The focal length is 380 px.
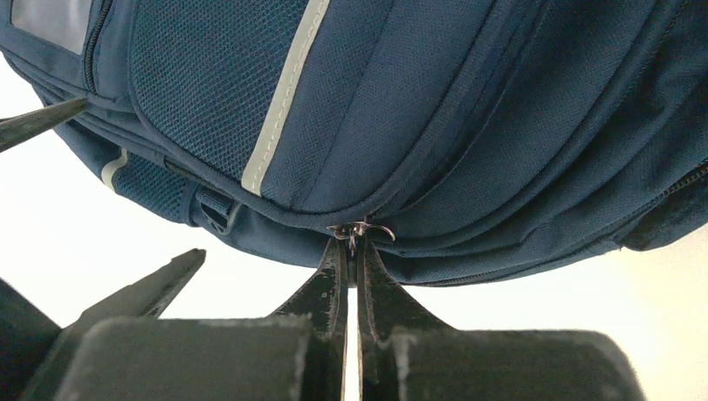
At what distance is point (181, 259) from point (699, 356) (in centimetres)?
25.1

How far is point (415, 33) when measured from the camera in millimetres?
120

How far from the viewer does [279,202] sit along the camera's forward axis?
14.4 centimetres

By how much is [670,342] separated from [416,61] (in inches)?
7.25

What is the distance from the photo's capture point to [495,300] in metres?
0.209

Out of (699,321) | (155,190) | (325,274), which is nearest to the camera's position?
(325,274)

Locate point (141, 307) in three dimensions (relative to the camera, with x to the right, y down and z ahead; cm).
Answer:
(-8.8, 4.4, 15.6)

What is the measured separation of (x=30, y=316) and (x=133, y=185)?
0.083 m

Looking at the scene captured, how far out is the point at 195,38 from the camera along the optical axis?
147 mm

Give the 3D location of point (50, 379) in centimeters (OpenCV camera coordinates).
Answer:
(-11.6, 6.8, 14.3)

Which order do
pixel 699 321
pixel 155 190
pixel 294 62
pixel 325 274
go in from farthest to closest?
1. pixel 155 190
2. pixel 699 321
3. pixel 294 62
4. pixel 325 274

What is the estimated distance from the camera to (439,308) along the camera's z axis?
0.221 metres

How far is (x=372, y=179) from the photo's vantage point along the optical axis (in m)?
0.135

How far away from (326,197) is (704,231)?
0.566 feet

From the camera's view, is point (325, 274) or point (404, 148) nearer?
point (325, 274)

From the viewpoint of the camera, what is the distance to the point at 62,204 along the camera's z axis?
359 millimetres

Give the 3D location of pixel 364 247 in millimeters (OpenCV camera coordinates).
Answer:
(4, 16, 126)

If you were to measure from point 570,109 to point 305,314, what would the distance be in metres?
0.126

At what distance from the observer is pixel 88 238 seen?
0.350 metres

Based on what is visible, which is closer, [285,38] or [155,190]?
[285,38]

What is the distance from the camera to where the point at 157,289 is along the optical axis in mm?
165

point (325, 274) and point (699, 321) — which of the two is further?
point (699, 321)

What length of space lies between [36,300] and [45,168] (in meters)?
0.146
